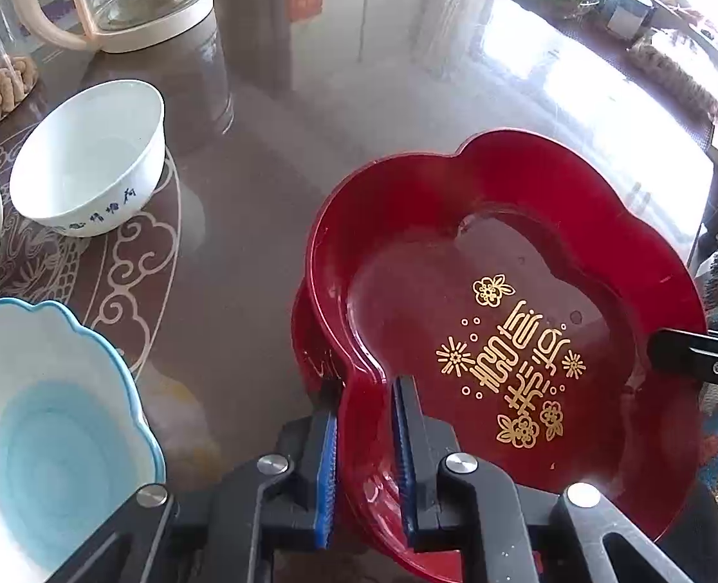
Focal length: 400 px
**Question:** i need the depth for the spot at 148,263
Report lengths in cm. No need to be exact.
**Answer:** ~21 centimeters

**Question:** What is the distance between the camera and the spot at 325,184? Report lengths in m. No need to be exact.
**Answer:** ~0.24 meters

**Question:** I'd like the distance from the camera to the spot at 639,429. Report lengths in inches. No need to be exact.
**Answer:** ~5 inches

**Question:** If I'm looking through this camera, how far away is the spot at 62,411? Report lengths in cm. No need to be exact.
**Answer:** ~16 centimeters

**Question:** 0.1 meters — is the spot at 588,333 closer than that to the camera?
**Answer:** no

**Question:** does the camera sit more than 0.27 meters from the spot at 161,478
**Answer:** no

